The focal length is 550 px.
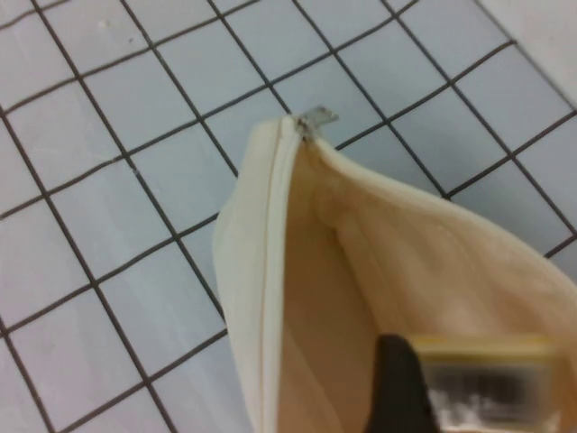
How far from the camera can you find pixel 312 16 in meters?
0.358

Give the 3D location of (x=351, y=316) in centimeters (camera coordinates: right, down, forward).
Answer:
(3.3, 4.5, 27.9)

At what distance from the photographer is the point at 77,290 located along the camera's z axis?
0.280m

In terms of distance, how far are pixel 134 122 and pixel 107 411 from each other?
16.0 cm

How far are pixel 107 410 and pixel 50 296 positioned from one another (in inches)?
2.57

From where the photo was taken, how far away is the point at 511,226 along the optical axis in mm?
311

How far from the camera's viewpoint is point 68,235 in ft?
0.951

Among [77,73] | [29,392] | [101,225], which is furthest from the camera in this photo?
[77,73]

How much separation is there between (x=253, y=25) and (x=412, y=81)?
10.7 cm

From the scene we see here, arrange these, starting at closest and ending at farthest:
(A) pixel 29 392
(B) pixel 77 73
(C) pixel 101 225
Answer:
(A) pixel 29 392 → (C) pixel 101 225 → (B) pixel 77 73

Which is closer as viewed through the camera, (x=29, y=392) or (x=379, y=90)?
(x=29, y=392)

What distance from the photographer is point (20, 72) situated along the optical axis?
1.075 feet

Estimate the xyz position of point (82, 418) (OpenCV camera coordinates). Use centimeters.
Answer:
(-9.6, 8.9, 25.9)

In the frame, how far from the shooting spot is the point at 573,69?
0.352 m

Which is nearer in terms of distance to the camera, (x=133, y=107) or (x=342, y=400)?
(x=342, y=400)

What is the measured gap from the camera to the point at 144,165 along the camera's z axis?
1.013 feet

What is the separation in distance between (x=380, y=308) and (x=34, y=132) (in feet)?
0.709

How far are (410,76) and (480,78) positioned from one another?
0.044 metres

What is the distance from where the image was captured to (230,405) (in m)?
0.262

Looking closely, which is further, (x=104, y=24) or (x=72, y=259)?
(x=104, y=24)

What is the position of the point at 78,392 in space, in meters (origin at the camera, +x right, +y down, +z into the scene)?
(-0.099, 0.078, 0.262)

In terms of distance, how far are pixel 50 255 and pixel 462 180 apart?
0.231m

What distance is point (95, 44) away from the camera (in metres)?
0.339
